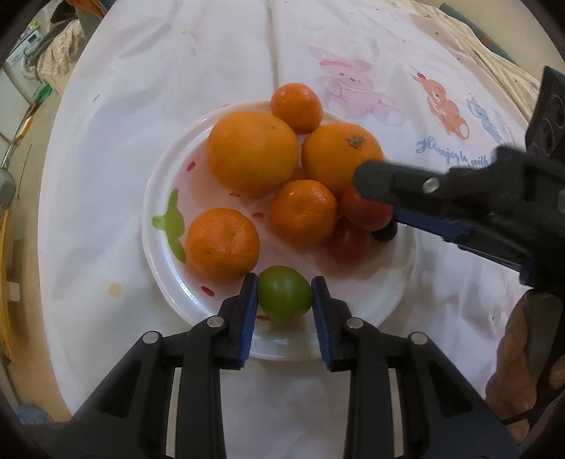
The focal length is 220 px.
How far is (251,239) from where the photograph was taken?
125 millimetres

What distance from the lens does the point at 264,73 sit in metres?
0.19

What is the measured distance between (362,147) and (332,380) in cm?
16.4

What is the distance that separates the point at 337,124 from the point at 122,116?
0.18 metres

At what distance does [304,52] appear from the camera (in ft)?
0.71

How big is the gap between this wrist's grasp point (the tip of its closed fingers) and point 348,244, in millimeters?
49

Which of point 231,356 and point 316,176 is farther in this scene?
point 316,176

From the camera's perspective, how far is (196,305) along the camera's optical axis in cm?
11.1

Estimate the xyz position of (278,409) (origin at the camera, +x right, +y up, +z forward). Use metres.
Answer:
(-0.004, -0.128, 0.113)

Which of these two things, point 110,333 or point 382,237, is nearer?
point 110,333

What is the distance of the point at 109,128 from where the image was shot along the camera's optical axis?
0.12 m

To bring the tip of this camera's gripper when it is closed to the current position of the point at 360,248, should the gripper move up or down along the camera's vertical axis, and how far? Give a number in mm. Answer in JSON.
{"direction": "up", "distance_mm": 20}

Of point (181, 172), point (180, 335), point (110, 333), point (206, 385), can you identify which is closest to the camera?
point (206, 385)

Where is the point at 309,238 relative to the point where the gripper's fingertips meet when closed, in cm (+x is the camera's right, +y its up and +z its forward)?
(1.6, 2.7, 0.3)

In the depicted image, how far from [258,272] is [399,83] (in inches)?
12.02

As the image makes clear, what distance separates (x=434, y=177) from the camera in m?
0.07

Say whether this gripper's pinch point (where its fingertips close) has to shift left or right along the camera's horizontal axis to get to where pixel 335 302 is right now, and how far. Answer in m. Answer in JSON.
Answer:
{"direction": "right", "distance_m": 0.024}

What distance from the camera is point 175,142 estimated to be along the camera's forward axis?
138 millimetres

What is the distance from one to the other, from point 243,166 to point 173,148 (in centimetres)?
6.3

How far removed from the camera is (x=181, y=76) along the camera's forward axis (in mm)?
169

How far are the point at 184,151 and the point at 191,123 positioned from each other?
1.55 inches

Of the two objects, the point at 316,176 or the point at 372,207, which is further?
the point at 316,176

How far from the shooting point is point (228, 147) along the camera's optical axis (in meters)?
0.12

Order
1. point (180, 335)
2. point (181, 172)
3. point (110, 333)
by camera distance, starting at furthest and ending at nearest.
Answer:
point (181, 172), point (110, 333), point (180, 335)

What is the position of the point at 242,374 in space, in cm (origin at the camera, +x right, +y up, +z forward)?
(-2.8, -9.8, 11.8)

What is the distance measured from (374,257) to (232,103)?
18.2 cm

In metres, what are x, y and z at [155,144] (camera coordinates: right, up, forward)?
(-0.104, 0.066, 0.145)
